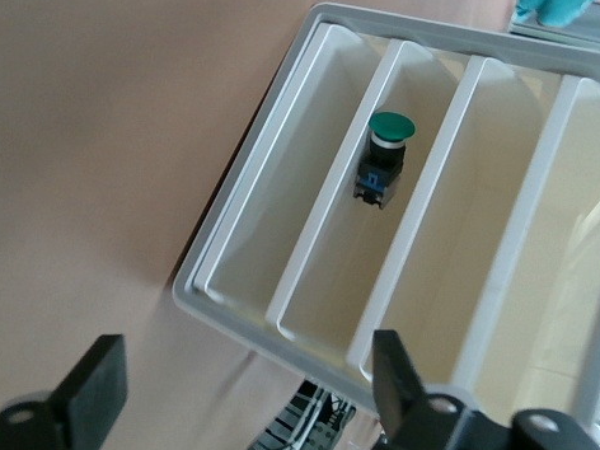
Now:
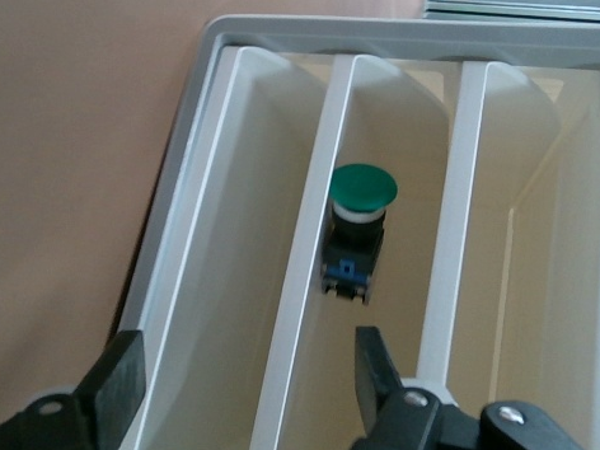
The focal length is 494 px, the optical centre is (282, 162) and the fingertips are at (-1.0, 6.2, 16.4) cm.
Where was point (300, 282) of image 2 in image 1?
[336, 180]
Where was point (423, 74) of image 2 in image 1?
[450, 62]
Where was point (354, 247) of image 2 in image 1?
[380, 166]
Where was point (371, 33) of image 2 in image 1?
[419, 28]
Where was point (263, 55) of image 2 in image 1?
[345, 32]
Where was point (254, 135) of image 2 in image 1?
[328, 88]
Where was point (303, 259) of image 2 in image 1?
[341, 165]
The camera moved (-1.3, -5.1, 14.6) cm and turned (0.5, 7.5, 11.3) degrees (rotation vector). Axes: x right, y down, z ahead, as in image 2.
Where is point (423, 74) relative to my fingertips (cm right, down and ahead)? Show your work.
In image 1: (450, 62)
Lens distortion: small
With the camera's turn undone = (450, 62) rotated by (-0.5, -7.5, -11.3) degrees = (359, 46)
Disparity in x = 359 − 423 = -64 px
Pixels from centre = 359 − 282 = 77 px
Depth = (focal length × move right − pixels from centre × move ahead) ÷ disparity = (494 × (-1.3) − 77 × 14.6) ÷ (-64) = (-642.2 − 1124.2) ÷ (-64) = -1766.4 ÷ (-64) = 27.6 cm
Right of the camera = (x − centre x) × depth ÷ focal length = (423 − 282) × 27.6 ÷ 494 = 7.9 cm
Down from the camera = (y − centre y) × depth ÷ focal length = (74 − 162) × 27.6 ÷ 494 = -4.9 cm
Offset = (right, down, depth) − fingertips = (7.9, -4.9, 27.6) − (-1.0, 6.2, 16.4) = (8.9, -11.1, 11.2) cm
Is that point where the fingertips would close? no
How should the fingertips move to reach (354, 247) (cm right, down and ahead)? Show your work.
In image 1: (380, 166)
Lens distortion: small
With the camera's turn undone = (380, 166) rotated by (-0.5, -7.5, -11.3) degrees = (314, 158)
Disparity in y = 158 − 247 = -89 px
Pixels from centre = 158 − 162 = -4 px
Depth = (focal length × move down − pixels from centre × move ahead) ÷ disparity = (494 × (-5.1) − (-4) × 14.6) ÷ (-89) = (-2519.4 − (-58.4)) ÷ (-89) = -2461 ÷ (-89) = 27.7 cm
Right of the camera = (x − centre x) × depth ÷ focal length = (354 − 282) × 27.7 ÷ 494 = 4.0 cm
Down from the camera = (y − centre y) × depth ÷ focal length = (247 − 162) × 27.7 ÷ 494 = 4.8 cm
Offset = (right, down, depth) − fingertips = (4.0, 4.8, 27.7) − (-1.0, 6.2, 16.4) = (5.0, -1.4, 11.3) cm
Is that point where the fingertips would close? no
